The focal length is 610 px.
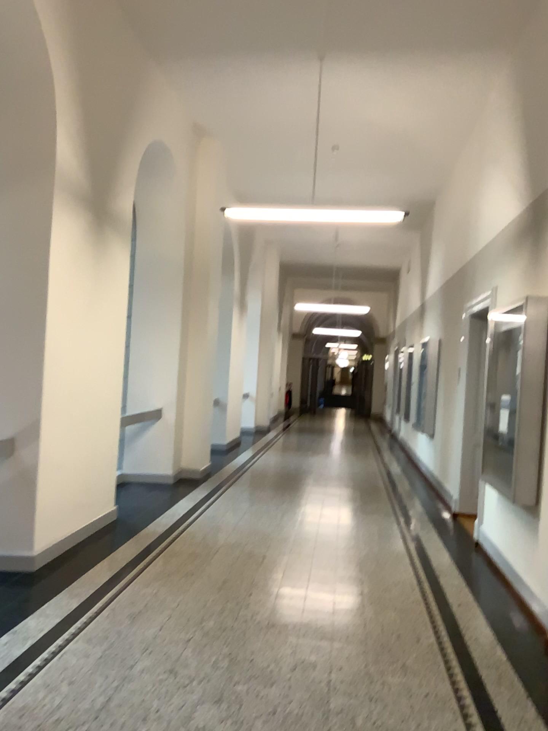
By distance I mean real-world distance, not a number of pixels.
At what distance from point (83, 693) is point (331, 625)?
1534 mm

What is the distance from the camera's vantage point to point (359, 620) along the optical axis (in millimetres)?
3840

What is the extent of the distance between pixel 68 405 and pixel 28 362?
1.83ft

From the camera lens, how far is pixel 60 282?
4590mm

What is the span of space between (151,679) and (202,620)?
29.2 inches

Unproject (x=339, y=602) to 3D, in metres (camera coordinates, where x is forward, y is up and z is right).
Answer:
(4.09, -1.60, 0.43)

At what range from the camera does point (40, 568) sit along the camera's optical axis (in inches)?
177

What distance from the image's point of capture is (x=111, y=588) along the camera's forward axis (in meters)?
4.09

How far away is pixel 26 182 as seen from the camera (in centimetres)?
438

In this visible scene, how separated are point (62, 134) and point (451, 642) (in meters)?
4.32

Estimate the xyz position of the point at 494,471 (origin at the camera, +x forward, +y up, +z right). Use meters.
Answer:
(4.87, -0.86, 1.75)

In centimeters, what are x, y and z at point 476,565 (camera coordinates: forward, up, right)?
(491, -163, 162)

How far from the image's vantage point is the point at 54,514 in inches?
185

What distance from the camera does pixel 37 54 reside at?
13.9 ft

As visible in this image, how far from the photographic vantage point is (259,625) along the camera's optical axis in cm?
367

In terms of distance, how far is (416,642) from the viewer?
357 cm
